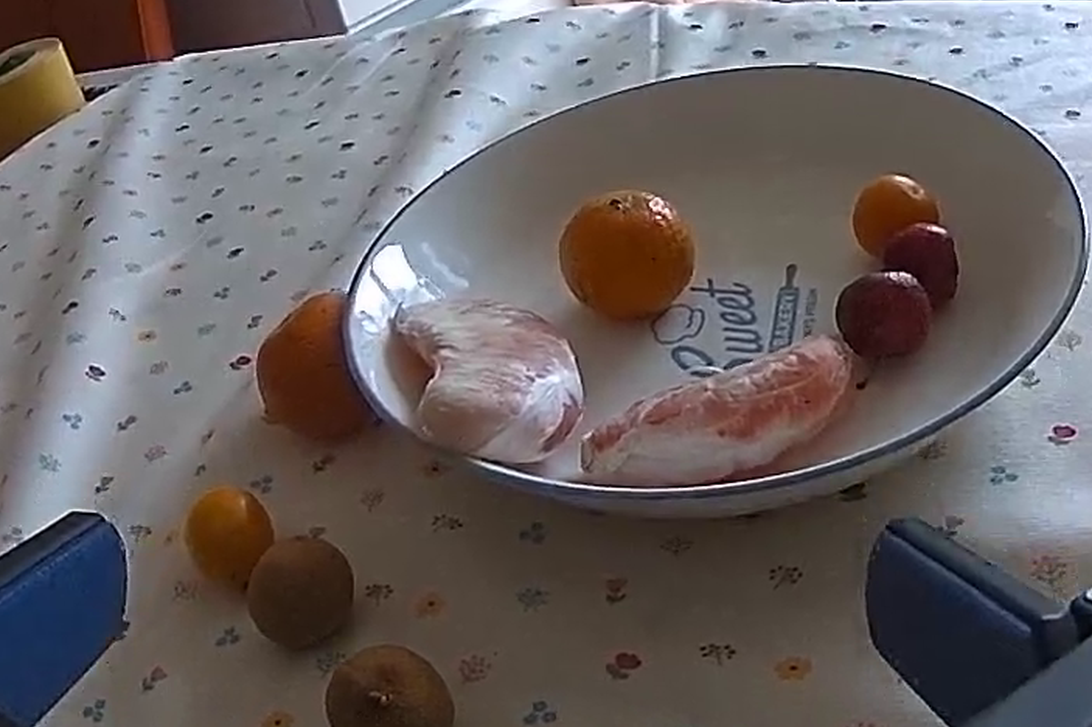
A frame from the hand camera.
Which way in the image would the yellow tape roll at pixel [20, 92] need to slide to cover the small orange fruit at pixel [625, 247], right or left? -> right
Is it true that the yellow tape roll at pixel [20, 92] is closer to the camera than the small orange fruit at pixel [625, 247]? -> no
Which way, left or right in the camera's view, would the small orange fruit at pixel [625, 247] move if kicked on the side turned away from the yellow tape roll at pixel [20, 92]? -> left
